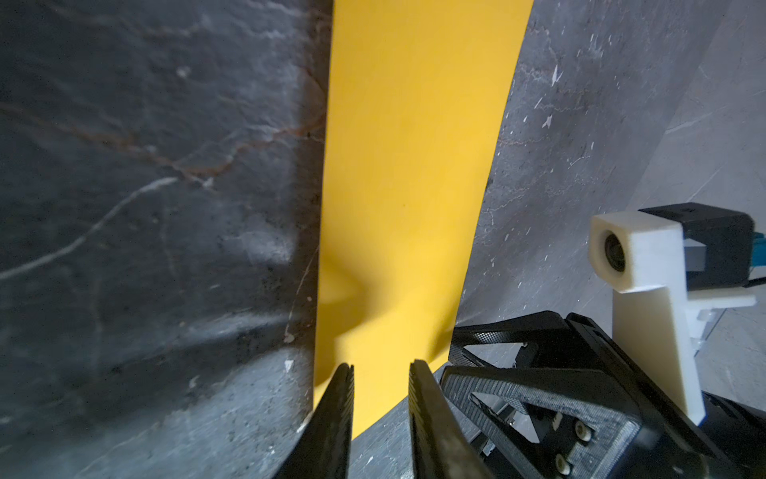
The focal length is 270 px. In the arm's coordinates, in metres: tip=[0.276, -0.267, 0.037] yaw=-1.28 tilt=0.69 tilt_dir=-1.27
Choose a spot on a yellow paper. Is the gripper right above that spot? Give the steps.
Yellow paper: at (424, 57)
Where the gripper would land: (341, 337)
Offset right in the picture ≈ 0.036 m
Offset up in the picture ≈ 0.095 m
Picture right, in the arm's axes = (cos(yaw), sin(yaw)) = (cos(-1.28), sin(-1.28)) = (0.287, -0.958)
Picture up, in the arm's axes = (-sin(yaw), cos(yaw)) = (0.958, 0.287)
Move = offset right × picture right + offset up × picture up = 0.036 × (0.287, -0.958) + 0.095 × (0.958, 0.287) = (0.101, -0.007) m
Target = tip + move = (0.276, -0.267) + (0.101, -0.007) = (0.377, -0.274) m
Distance to move = √(0.101² + (-0.007)²) = 0.101 m
Lined up (within 0.02 m)? 0.101 ≥ 0.02, so no
